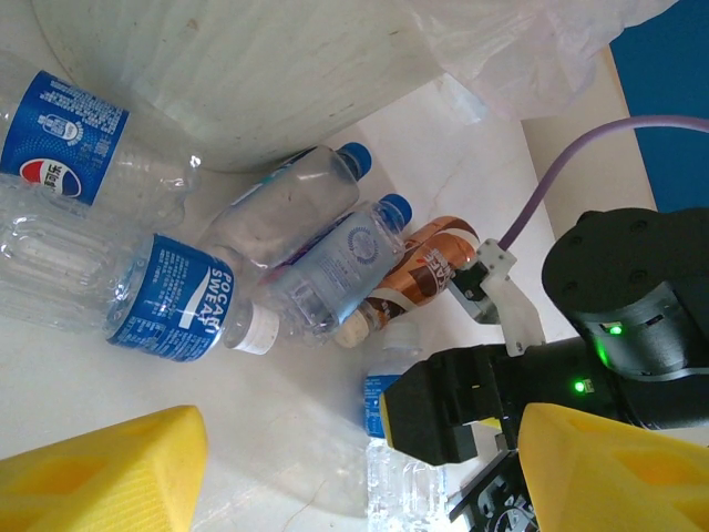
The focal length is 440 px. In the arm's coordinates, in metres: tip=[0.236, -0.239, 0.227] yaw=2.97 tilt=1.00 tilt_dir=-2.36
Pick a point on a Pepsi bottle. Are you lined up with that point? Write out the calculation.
Pepsi bottle: pixel (61, 123)
Where the gripper would land, going straight down: (115, 413)
Error right in the picture ≈ -0.056 m
Error up in the picture ≈ 0.132 m
Picture right, in the arm's axes = (cos(yaw), sin(yaw)) = (cos(2.97), sin(2.97)) = (-0.985, 0.171)
Picture up, in the arm's axes = (-sin(yaw), cos(yaw)) = (-0.171, -0.985)
Move = error right * picture right + error up * picture up = -0.056 * (-0.985, 0.171) + 0.132 * (-0.171, -0.985) = (0.033, -0.140) m
Goal = tip + move = (0.236, -0.239) + (0.033, -0.140) = (0.269, -0.379) m
Length of the move = sqrt(0.033^2 + (-0.140)^2) = 0.144 m
Lined up (within 0.02 m)? 0.144 >= 0.02, so no
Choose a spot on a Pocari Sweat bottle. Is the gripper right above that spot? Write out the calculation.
Pocari Sweat bottle: pixel (178, 300)
Where the gripper would land, going straight down: (115, 413)
Error right in the picture ≈ 0.007 m
Error up in the picture ≈ 0.055 m
Picture right, in the arm's axes = (cos(yaw), sin(yaw)) = (cos(2.97), sin(2.97)) = (-0.985, 0.171)
Picture up, in the arm's axes = (-sin(yaw), cos(yaw)) = (-0.171, -0.985)
Move = error right * picture right + error up * picture up = 0.007 * (-0.985, 0.171) + 0.055 * (-0.171, -0.985) = (-0.016, -0.053) m
Goal = tip + move = (0.236, -0.239) + (-0.016, -0.053) = (0.220, -0.292) m
Length of the move = sqrt((-0.016)^2 + (-0.053)^2) = 0.055 m
Lined up (within 0.02 m)? 0.055 >= 0.02, so no
